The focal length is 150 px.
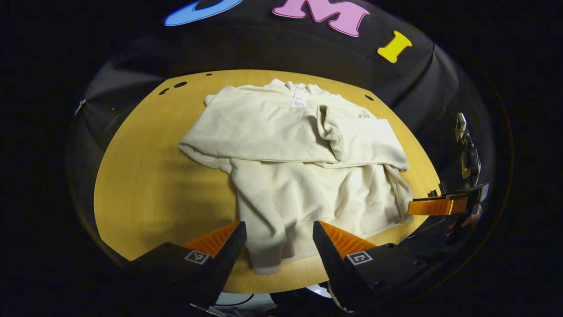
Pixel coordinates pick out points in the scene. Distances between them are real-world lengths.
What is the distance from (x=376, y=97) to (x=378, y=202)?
2.336 ft

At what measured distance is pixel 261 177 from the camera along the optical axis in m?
0.20

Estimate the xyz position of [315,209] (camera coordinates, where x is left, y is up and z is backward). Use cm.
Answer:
(-4.7, -7.9, -18.0)

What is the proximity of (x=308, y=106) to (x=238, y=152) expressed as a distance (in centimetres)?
26.3

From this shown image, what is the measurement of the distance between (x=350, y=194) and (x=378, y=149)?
0.16 metres

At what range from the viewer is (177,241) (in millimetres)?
124

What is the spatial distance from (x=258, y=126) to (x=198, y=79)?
1.507 feet

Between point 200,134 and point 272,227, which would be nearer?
point 272,227

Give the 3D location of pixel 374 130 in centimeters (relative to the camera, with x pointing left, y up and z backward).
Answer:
(-24.2, 8.4, -30.6)

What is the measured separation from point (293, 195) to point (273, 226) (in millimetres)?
56

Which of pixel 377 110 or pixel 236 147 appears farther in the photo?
pixel 377 110

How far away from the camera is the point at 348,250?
0.229 ft

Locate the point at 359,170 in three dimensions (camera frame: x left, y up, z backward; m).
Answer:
(-0.153, -0.025, -0.249)

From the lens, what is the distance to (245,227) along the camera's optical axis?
125 mm

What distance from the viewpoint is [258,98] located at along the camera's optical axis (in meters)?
0.33

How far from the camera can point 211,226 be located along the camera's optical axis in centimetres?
15.2

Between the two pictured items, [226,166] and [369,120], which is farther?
[369,120]

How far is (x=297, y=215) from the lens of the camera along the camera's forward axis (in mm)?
171

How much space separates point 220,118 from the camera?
0.845 feet

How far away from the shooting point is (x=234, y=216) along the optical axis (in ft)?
0.55

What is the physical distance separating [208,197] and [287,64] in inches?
24.88

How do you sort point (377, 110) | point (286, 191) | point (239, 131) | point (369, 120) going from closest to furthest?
point (286, 191), point (239, 131), point (369, 120), point (377, 110)

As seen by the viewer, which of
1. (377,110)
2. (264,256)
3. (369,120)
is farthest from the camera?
(377,110)
